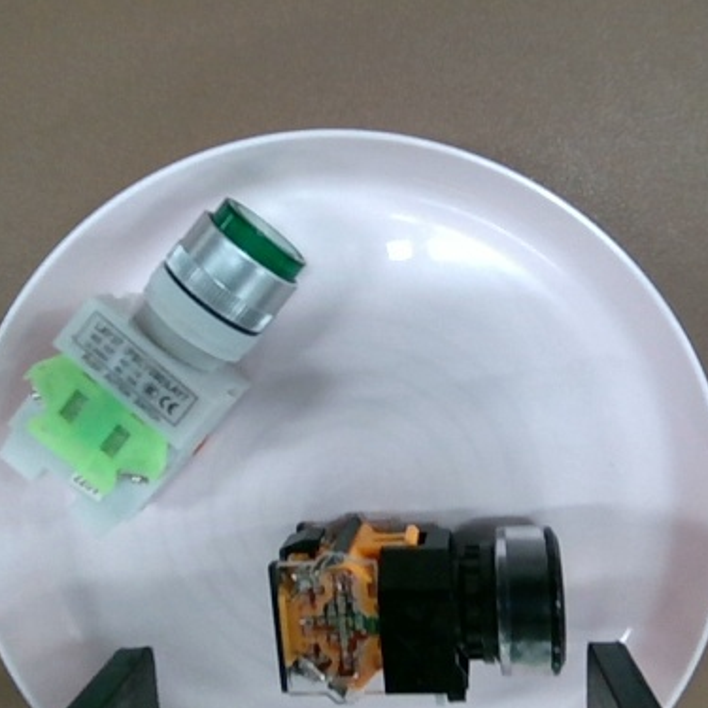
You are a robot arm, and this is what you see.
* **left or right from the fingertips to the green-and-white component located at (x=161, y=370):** left
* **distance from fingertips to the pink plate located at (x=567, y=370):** 8.3 cm
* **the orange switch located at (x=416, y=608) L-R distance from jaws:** right: 1.0 cm
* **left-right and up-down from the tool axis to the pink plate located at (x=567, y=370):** right: 4.8 cm, then up: 6.2 cm
